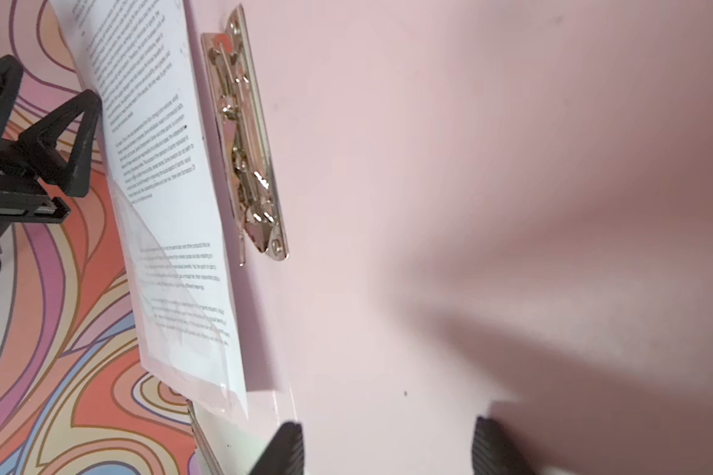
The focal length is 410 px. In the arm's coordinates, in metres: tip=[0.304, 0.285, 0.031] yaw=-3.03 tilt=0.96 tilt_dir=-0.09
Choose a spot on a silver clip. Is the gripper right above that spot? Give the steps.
Silver clip: at (228, 48)
Spot straight below the gripper: (445, 403)
Gap right in the picture: about -0.120 m
Gap up in the picture: about 0.085 m
Picture right, in the arm's axes = (cos(yaw), sin(yaw)) = (cos(-3.03), sin(-3.03)) = (-0.994, -0.111)
Picture up, in the arm's axes = (-sin(yaw), cos(yaw)) = (0.111, -0.994)
Move = gap right * picture right + gap up * picture up = -0.120 * (-0.994, -0.111) + 0.085 * (0.111, -0.994) = (0.129, -0.071) m
New position = tip + move = (0.304, 0.285) + (0.129, -0.071) = (0.433, 0.214) m
Length of the move = sqrt(0.129^2 + (-0.071)^2) = 0.147 m
Lined up (within 0.02 m)? 0.147 >= 0.02, so no
